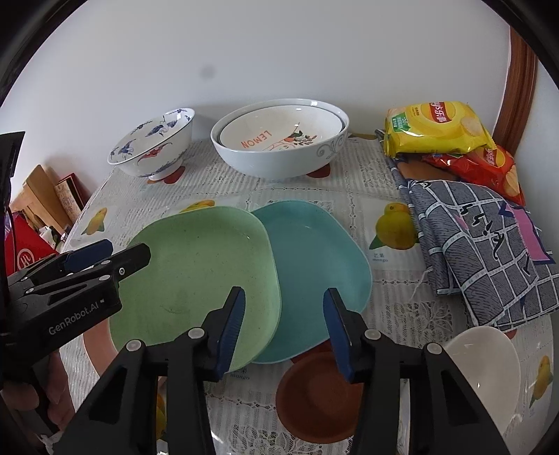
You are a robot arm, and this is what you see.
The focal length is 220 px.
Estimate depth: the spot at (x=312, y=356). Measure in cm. 13.6 cm
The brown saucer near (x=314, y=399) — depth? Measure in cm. 12.4 cm
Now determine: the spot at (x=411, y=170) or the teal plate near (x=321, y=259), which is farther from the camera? the spot at (x=411, y=170)
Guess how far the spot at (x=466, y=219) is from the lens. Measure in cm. 18.1 cm
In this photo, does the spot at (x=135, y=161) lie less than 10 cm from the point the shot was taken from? no
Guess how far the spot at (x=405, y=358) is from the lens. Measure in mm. 64 mm
